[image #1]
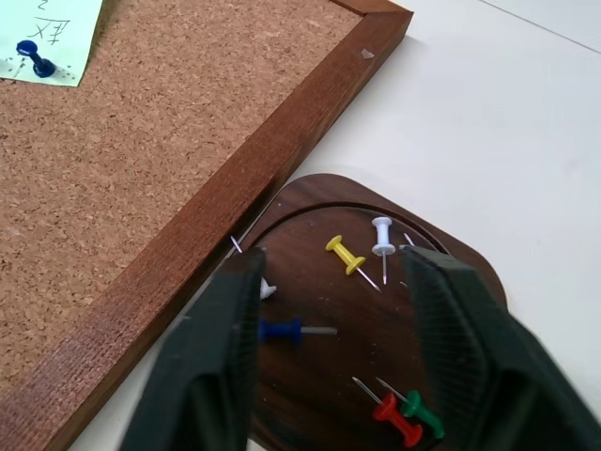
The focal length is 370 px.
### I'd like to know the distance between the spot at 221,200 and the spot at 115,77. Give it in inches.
About 3 in.

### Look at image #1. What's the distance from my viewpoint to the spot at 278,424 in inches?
4 in.

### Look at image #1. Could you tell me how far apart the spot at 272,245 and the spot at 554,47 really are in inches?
Best guess: 9 in.

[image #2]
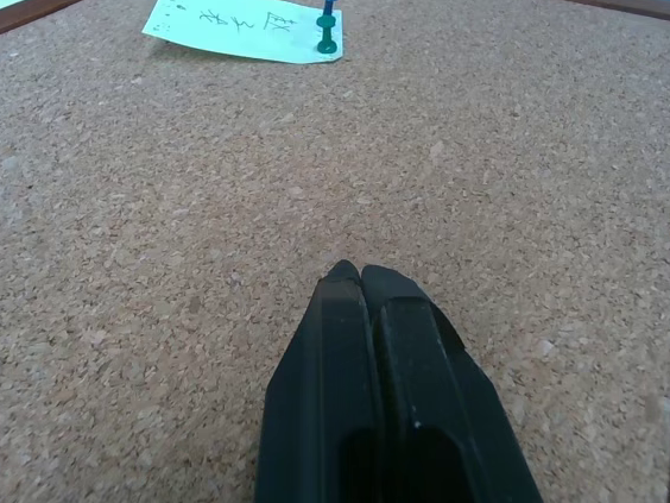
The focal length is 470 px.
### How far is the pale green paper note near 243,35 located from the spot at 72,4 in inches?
That's roughly 4 in.

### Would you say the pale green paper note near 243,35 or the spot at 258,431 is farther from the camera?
Looks like the pale green paper note near 243,35.

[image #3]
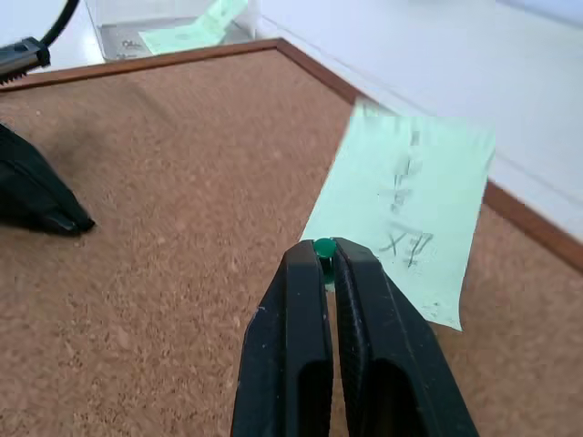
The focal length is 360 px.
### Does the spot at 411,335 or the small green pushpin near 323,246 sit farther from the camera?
Probably the small green pushpin near 323,246.

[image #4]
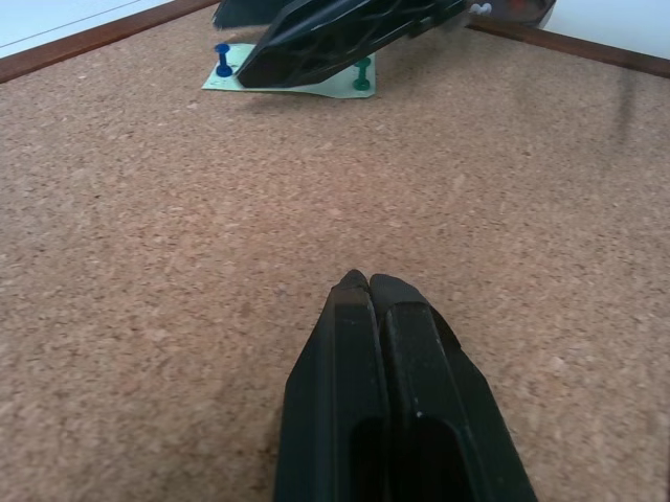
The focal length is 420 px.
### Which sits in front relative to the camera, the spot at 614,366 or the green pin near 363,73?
Going with the spot at 614,366.

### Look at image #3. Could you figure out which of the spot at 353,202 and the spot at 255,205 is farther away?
The spot at 255,205 is more distant.

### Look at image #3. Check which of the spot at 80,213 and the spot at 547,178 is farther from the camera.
Farther: the spot at 547,178

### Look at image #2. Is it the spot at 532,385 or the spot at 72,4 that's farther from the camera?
I think the spot at 72,4.

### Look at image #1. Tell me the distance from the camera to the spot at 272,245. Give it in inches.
Maybe 5 in.

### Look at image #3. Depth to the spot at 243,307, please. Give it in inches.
About 6 in from the camera.

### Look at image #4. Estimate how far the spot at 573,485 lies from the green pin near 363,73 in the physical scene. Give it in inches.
Best guess: 7 in.

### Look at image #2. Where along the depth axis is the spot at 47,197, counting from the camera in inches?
5 in or so.

